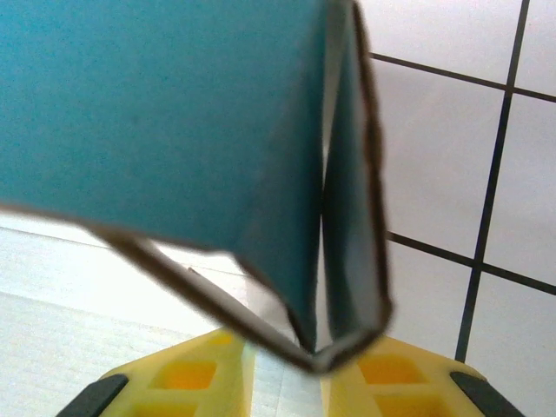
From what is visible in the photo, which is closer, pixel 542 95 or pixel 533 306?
pixel 533 306

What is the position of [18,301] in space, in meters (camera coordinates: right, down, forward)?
(-0.116, 0.040, 0.153)

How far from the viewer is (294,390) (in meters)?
0.13

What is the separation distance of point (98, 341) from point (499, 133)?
0.21 meters

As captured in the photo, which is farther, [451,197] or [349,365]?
[451,197]

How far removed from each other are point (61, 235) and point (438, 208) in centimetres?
17.9

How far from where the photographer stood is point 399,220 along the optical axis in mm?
156

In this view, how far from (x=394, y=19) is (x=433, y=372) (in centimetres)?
20.3

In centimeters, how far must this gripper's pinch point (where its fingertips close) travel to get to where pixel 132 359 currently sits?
8.3

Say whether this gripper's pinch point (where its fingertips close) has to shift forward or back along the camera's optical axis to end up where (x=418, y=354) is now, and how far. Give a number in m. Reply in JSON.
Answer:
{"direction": "back", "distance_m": 0.024}

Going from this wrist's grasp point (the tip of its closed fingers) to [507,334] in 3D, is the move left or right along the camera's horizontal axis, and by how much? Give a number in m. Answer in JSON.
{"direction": "right", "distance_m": 0.091}

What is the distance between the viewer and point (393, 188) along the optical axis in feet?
0.53

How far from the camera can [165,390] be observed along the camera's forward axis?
59mm

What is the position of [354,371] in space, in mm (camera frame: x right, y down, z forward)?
(14, 30, 64)

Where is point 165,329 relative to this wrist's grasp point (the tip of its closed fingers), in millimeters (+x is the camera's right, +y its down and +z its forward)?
(-50, 15, 52)

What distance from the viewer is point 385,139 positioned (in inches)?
6.76

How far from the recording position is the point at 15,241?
0.16 metres

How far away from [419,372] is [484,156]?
138 mm

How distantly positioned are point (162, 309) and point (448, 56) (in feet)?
0.65

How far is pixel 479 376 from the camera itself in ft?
0.20

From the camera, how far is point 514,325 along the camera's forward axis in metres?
0.14

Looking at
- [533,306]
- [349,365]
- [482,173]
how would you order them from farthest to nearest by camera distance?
[482,173]
[533,306]
[349,365]

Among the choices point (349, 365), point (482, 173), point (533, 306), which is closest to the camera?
point (349, 365)

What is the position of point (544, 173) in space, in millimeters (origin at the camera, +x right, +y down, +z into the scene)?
(126, -18, 161)

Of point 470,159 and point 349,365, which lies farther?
point 470,159

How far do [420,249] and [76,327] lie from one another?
0.503ft

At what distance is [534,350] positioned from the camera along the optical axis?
134mm
